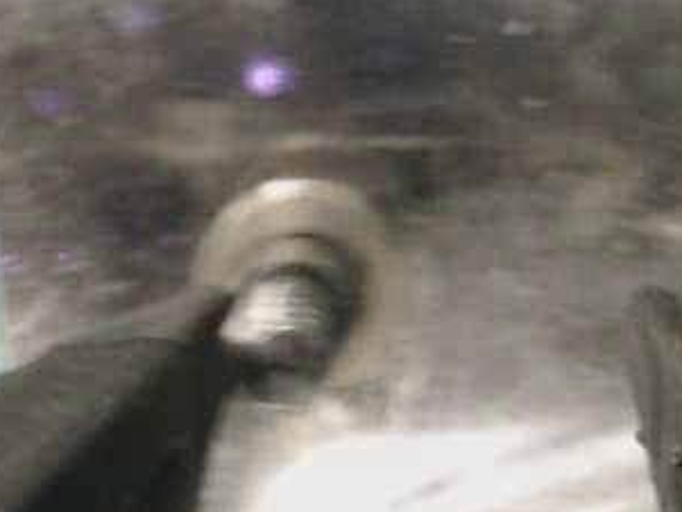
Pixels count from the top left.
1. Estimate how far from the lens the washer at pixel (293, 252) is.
The depth is 6.8 in.
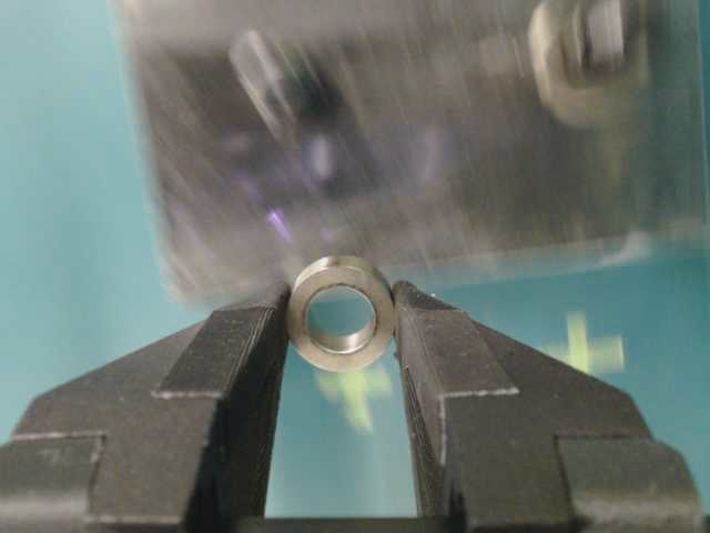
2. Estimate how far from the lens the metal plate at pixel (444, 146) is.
The depth is 7.8 in.
